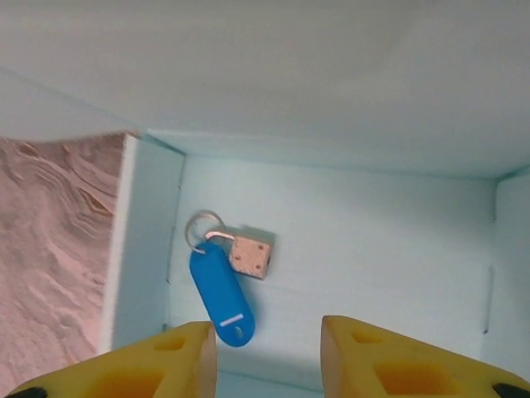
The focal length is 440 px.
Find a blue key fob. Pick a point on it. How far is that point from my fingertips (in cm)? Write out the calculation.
Where the fingertips would meet: pixel (268, 340), depth ≈ 9.3 cm
Blue key fob: pixel (223, 297), depth ≈ 19.5 cm
Ahead = object depth - fingertip depth = 19.5 - 9.3 = 10.2 cm
Right of the fingertips ≈ -1.9 cm
Down from the fingertips ≈ 2.0 cm
Total distance = sqrt(ahead^2 + right^2 + down^2) = sqrt(10.2^2 + (-1.9)^2 + 2.0^2) = 10.6 cm
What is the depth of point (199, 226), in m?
0.211
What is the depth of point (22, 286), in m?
0.232
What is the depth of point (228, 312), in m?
0.194
